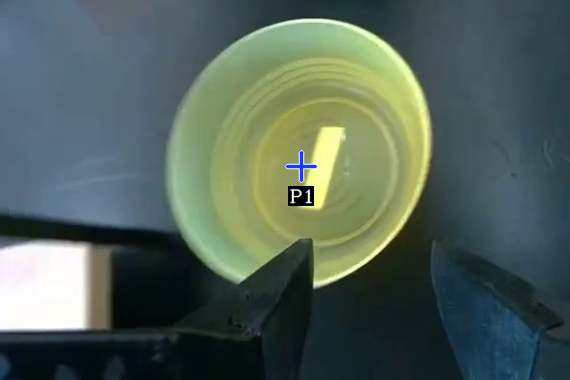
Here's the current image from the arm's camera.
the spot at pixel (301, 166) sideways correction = 3 centimeters left
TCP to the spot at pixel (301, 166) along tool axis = 10 centimeters
